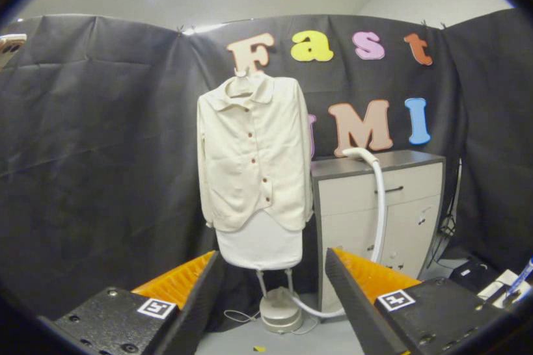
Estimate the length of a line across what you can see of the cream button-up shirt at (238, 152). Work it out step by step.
Real span ≈ 42.0 cm
Edge pixels: (198, 154), (310, 150)
Apparent span = √((310 - 198)² + (154 - 150)²) = 112 px
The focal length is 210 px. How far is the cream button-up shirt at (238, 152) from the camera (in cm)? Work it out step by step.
Depth = focal length × real span / apparent span = 210 × 42.0 / 112 = 78.8 cm
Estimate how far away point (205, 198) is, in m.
0.802
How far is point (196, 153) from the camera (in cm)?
95.1
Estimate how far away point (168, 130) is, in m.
0.862
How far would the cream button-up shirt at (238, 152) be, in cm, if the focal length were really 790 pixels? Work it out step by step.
Depth = focal length × real span / apparent span = 790 × 42.0 / 112 = 296.2 cm
